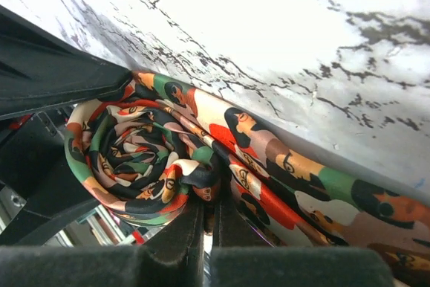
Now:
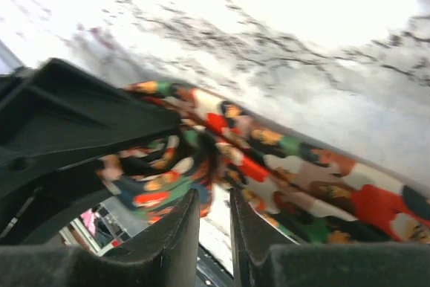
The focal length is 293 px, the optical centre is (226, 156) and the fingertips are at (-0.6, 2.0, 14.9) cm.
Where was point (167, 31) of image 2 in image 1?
[126, 44]
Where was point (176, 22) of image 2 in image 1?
[131, 35]
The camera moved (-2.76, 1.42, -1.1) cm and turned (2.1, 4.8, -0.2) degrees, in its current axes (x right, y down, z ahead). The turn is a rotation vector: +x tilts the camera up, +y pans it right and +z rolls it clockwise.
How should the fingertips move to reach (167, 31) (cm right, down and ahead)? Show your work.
Match in image 1: (126, 44)
Lens distortion: small
Without the rotation = (126, 44) rotated by (-2.1, -4.8, 0.2) degrees = (100, 52)
Parallax in x = 100 − 167 = -67 px
Pixels from centre = 100 − 226 = -126 px
Depth = (focal length × move right − pixels from centre × move ahead) ÷ parallax = (293 × (-2.76) − (-126) × (-1.1)) ÷ (-67) = (-808.68 − 138.6) ÷ (-67) = -947.28 ÷ (-67) = 14.1 cm
Right of the camera = (x − centre x) × depth ÷ focal length = (167 − 226) × 14.1 ÷ 293 = -2.8 cm
Down from the camera = (y − centre y) × depth ÷ focal length = (31 − 156) × 14.1 ÷ 293 = -6.0 cm
Offset = (right, down, depth) − fingertips = (-2.8, -6.0, 14.1) − (-0.6, 2.0, 14.9) = (-2.2, -8.0, -0.8) cm
Between the fingers? no
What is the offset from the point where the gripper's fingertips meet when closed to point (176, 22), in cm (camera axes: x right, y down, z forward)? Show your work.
Match in image 1: (131, 35)
Lens distortion: small
Without the rotation = (131, 35) rotated by (-2.1, -4.8, 0.2) degrees = (105, 43)
Parallax in x = 105 − 176 = -71 px
Pixels from centre = 105 − 226 = -121 px
Depth = (focal length × move right − pixels from centre × move ahead) ÷ parallax = (293 × (-2.76) − (-121) × (-1.1)) ÷ (-71) = (-808.68 − 133.1) ÷ (-71) = -941.78 ÷ (-71) = 13.3 cm
Right of the camera = (x − centre x) × depth ÷ focal length = (176 − 226) × 13.3 ÷ 293 = -2.3 cm
Down from the camera = (y − centre y) × depth ÷ focal length = (22 − 156) × 13.3 ÷ 293 = -6.1 cm
Offset = (right, down, depth) − fingertips = (-2.3, -6.1, 13.3) − (-0.6, 2.0, 14.9) = (-1.7, -8.1, -1.6) cm
Between the fingers? no
